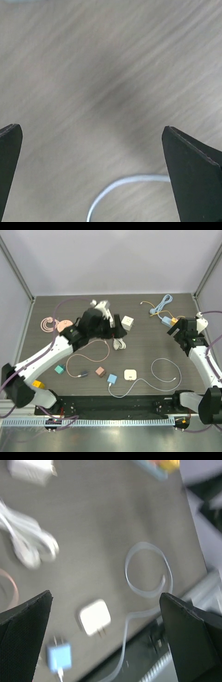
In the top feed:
Prompt: What distance is there between point [47, 143] and point [87, 4]? I need it in millimetres.
Response: 169

Prompt: What distance is there between point [66, 168] and point [52, 210]? I need it in millimetres.
Response: 58

Prompt: What distance is there between point [171, 158] and point [139, 82]? I need it in millimetres.
Response: 145

Prompt: Give the depth of point [139, 82] relative to the camera. I need it in millimetres.
Response: 269

Prompt: What's the z-distance of point [160, 199] from the camera? I need it in millimetres.
Response: 275

Prompt: What depth would a depth sensor at the camera report for point [47, 143]? I need it in millimetres.
Response: 295

Prompt: How far off is point [66, 168] from whoever took this picture? I need it in millimetres.
Response: 293

